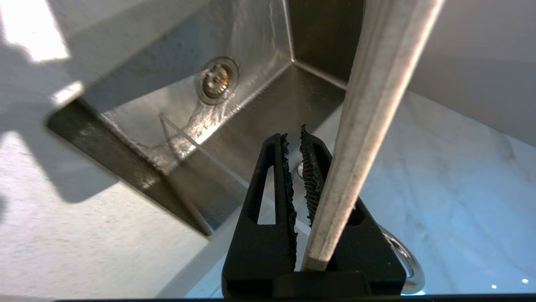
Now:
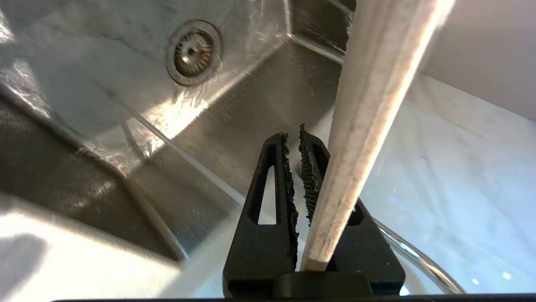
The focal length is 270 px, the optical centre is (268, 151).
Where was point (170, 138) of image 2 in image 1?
[199, 144]
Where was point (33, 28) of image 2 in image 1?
[117, 75]
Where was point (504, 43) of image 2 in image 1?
[465, 67]
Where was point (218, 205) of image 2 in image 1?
[235, 196]
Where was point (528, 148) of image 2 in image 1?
[487, 152]
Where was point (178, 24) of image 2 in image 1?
[206, 61]
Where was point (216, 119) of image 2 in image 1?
[234, 129]
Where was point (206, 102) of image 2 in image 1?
[227, 116]
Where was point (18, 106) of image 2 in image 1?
[105, 126]
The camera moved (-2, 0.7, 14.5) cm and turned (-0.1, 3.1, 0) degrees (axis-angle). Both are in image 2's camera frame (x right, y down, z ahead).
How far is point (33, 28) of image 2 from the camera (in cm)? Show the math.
Match in image 1: (117, 75)
Lens distortion: small
Corrected for the turn = (117, 75) rotated by (0.1, -3.1, 0) degrees = (97, 72)
Parallax in x = 97 - 33 = 64 px
Pixels from centre = 97 - 268 = -171 px
Depth = (focal length · move right - pixels from centre · move ahead) / parallax = (270 · (-2) - (-171) · 14.5) / 64 = (-540 - (-2479.5)) / 64 = 1939.5 / 64 = 30.3 cm
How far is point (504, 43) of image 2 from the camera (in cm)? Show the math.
Match in image 1: (465, 67)
Lens distortion: too large to triangulate
Estimated depth ≈ 50.5 cm
